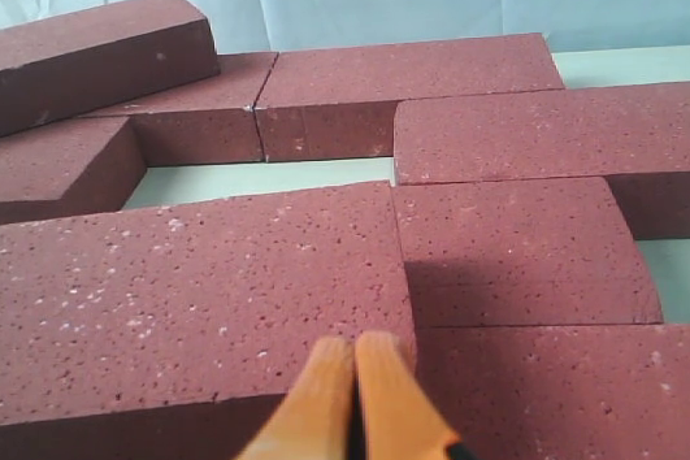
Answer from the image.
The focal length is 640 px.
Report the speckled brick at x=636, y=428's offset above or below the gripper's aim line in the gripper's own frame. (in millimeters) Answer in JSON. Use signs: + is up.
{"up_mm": -89}

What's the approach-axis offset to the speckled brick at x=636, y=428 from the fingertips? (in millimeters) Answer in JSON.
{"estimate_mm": 97}

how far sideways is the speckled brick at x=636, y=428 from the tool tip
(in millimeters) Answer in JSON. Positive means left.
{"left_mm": -105}

